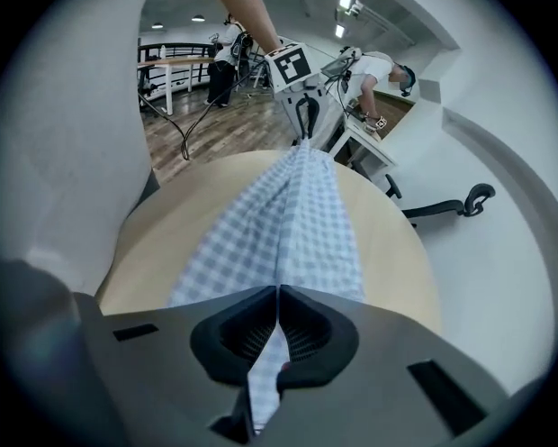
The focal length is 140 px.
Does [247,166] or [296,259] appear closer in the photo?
[296,259]

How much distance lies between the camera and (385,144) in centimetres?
117.8

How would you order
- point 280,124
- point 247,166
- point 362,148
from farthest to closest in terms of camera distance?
1. point 280,124
2. point 362,148
3. point 247,166

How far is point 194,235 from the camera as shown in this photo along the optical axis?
6.57 inches

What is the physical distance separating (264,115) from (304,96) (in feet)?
7.776

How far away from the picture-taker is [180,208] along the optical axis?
0.572ft

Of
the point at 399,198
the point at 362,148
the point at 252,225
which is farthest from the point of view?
the point at 362,148

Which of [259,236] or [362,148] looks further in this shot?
[362,148]

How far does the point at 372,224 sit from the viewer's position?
318 millimetres

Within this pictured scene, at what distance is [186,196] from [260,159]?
0.172 m

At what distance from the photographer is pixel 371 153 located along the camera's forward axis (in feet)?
4.516

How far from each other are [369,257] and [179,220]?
353mm

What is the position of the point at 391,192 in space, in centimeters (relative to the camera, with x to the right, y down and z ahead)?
(96.1, -25.7, 95.0)

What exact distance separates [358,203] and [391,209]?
212 millimetres

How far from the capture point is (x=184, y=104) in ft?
4.573

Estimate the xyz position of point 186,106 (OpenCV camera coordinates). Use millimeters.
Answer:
(-1358, -1695, 1381)

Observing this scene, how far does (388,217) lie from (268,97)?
12.346 feet

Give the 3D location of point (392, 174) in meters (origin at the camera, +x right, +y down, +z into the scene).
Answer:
(1.154, -0.488, 1.097)

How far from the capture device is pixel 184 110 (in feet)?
4.383

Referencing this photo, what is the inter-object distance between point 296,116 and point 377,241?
350 mm

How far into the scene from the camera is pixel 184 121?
1241 millimetres

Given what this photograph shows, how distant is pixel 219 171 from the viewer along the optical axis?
227 mm

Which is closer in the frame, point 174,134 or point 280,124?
point 174,134
